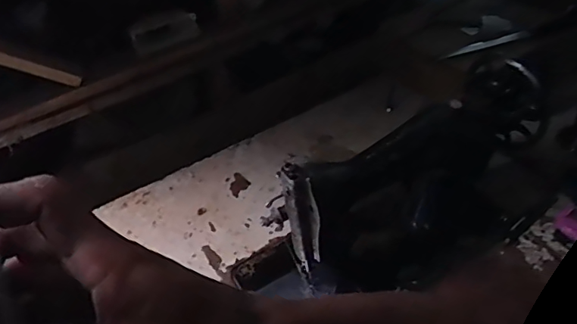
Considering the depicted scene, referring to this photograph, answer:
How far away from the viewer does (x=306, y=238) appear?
0.601 metres

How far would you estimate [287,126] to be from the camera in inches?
36.11

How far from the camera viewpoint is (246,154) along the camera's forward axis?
0.885 m

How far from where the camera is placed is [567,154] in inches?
30.81

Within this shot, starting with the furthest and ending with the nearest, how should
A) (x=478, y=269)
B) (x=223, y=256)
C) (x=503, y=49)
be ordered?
(x=503, y=49) > (x=223, y=256) > (x=478, y=269)

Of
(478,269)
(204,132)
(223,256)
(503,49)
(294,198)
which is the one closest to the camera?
(294,198)

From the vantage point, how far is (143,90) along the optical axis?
0.914m

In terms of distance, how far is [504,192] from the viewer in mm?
693

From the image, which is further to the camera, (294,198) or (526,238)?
(526,238)

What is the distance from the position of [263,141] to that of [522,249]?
44.2 cm

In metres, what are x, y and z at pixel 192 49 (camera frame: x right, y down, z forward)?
(-0.177, -0.208, 0.937)

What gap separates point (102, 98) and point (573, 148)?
0.748 metres

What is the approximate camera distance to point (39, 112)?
788mm

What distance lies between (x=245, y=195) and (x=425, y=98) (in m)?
0.361

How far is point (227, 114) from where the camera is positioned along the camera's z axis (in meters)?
1.016

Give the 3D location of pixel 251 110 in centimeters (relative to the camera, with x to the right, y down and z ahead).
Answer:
(-7.4, -10.4, 102.8)

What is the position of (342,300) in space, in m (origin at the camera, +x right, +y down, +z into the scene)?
(0.034, 0.087, 0.318)

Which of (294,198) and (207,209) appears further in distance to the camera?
(207,209)

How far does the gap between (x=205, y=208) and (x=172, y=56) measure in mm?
304

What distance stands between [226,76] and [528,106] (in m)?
0.564

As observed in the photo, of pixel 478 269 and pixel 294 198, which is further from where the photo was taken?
pixel 478 269

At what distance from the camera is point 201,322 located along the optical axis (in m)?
0.233

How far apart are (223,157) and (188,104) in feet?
0.507
